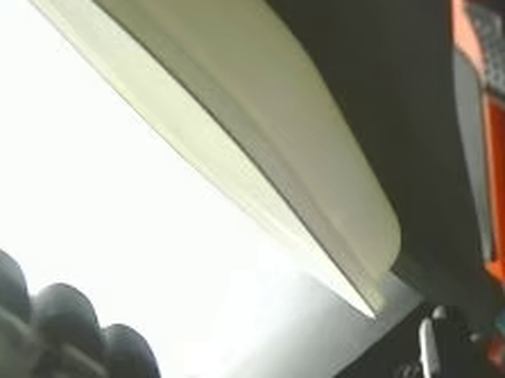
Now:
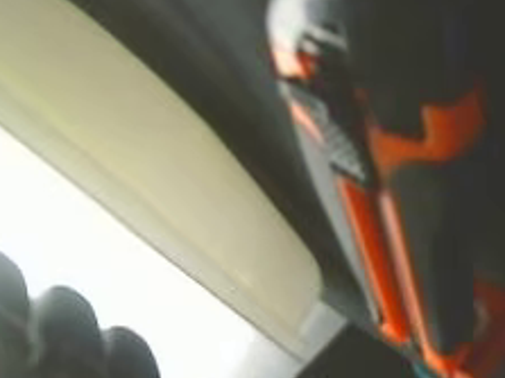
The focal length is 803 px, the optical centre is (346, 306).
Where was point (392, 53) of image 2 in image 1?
out of view
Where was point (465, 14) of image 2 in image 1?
out of view
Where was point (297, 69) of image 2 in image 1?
out of view
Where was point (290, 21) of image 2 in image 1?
out of view
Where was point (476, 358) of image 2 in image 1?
out of view
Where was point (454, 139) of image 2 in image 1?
out of view
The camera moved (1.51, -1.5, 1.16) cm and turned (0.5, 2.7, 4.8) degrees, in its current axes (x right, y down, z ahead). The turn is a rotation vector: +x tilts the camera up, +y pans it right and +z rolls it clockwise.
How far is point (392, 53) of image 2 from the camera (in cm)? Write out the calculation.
In image 1: out of view, so can't triangulate
Estimated depth ≈ 8.7 cm
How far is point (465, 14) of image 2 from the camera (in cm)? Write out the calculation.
In image 1: out of view, so can't triangulate
Estimated depth ≈ 8.4 cm
